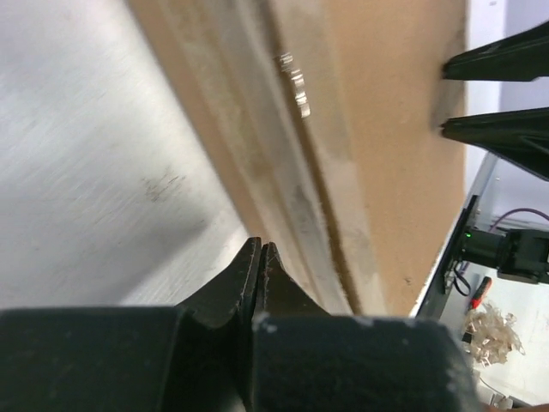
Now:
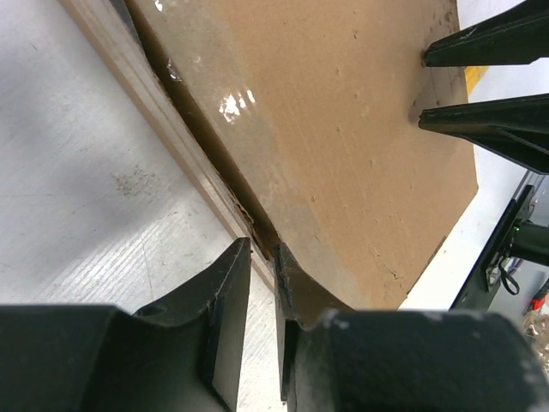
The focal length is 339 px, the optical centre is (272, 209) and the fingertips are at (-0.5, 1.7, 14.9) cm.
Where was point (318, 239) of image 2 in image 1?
[365, 246]
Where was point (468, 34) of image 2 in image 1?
[490, 50]
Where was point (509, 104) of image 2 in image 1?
[533, 114]
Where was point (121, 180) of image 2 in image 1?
[150, 184]
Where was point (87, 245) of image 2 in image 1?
[110, 258]
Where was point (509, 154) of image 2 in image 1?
[522, 163]
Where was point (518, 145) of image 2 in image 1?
[534, 154]
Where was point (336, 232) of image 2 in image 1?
[378, 239]
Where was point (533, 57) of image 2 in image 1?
[534, 75]
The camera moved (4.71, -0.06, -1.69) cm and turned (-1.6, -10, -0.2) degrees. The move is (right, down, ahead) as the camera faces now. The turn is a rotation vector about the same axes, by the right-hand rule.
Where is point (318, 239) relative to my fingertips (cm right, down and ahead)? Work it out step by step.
In image 1: (365, 246)
Lens distortion: small
With the camera's turn undone = (365, 246) rotated by (1.6, 10, 0.2) degrees = (432, 239)
Parallax in x = 432 - 318 = 114 px
Pixels from centre = 432 - 272 = 160 px
Depth = (focal length * move right - pixels from centre * move ahead) / parallax = (339 * 4.71 - 160 * (-1.69)) / 114 = (1596.69 - (-270.4)) / 114 = 1867.09 / 114 = 16.4 cm
Right of the camera = (x - centre x) * depth / focal length = (318 - 272) * 16.4 / 339 = 2.2 cm
Down from the camera = (y - centre y) * depth / focal length = (239 - 209) * 16.4 / 339 = 1.5 cm
Offset = (right, down, depth) - fingertips = (2.2, 1.5, 16.4) - (-0.5, 1.7, 14.9) = (2.7, -0.2, 1.5) cm
Between the fingers? maybe
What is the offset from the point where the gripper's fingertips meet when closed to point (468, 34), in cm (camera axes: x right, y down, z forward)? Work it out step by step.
In image 1: (490, 50)
Lens distortion: small
With the camera's turn undone = (490, 50) rotated by (1.6, 10, 0.2) degrees = (590, 15)
Parallax in x = 590 - 468 = 122 px
Pixels from centre = 590 - 272 = 318 px
Depth = (focal length * move right - pixels from centre * move ahead) / parallax = (339 * 4.71 - 318 * (-1.69)) / 122 = (1596.69 - (-537.42)) / 122 = 2134.11 / 122 = 17.5 cm
Right of the camera: about 10.3 cm
Down from the camera: about -9.2 cm
Offset = (right, down, depth) - fingertips = (10.3, -9.2, 17.5) - (-0.5, 1.7, 14.9) = (10.8, -10.9, 2.6) cm
Between the fingers? no
